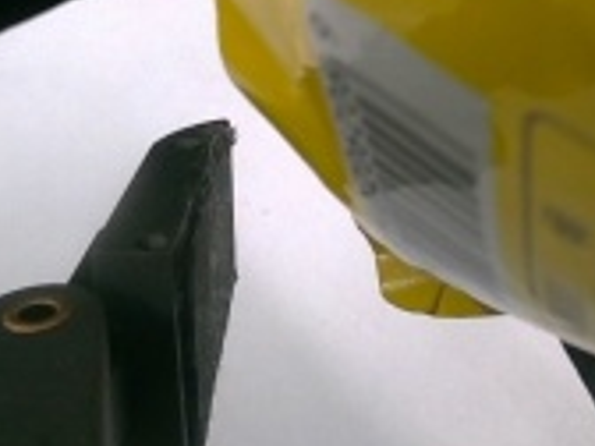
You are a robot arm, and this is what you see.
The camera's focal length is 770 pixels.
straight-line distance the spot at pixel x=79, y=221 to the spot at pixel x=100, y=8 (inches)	5.4
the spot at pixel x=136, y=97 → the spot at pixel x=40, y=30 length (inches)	3.3
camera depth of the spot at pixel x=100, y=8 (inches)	14.3
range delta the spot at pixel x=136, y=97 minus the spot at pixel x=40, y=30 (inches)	-1.9
